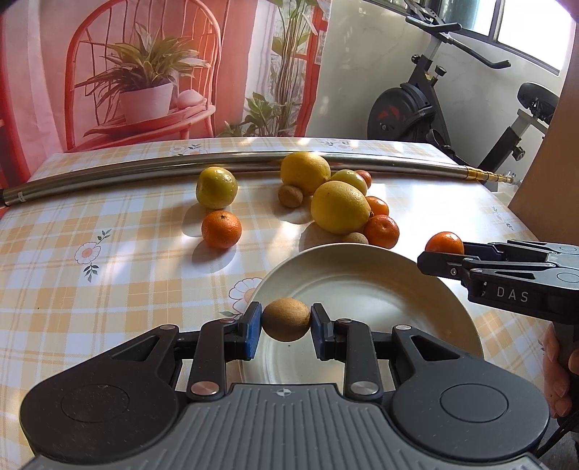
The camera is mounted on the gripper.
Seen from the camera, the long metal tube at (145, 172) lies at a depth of 30.8 cm.
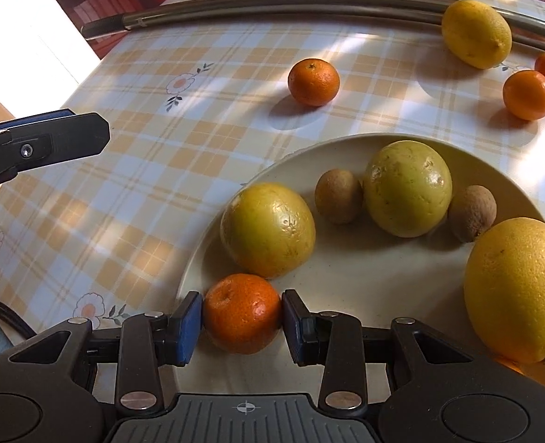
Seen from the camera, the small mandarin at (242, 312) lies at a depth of 12.5 cm.
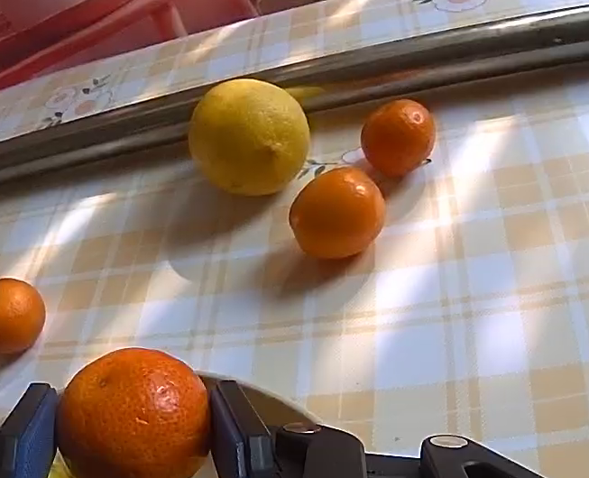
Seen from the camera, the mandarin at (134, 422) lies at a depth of 12.2 cm.
